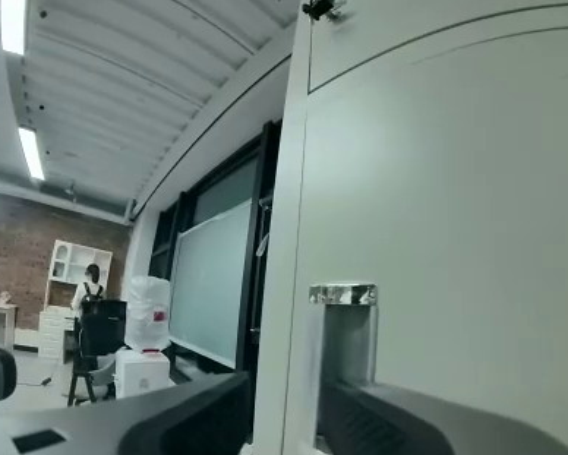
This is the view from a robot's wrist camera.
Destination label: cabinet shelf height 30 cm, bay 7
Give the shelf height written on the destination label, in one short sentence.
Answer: The shelf height on the label is 30 cm.
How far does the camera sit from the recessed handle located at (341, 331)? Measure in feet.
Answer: about 0.4 feet
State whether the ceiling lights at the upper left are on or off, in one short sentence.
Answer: The ceiling lights are on.
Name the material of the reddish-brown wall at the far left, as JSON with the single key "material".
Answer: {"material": "brick"}
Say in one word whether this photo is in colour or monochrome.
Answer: Colour
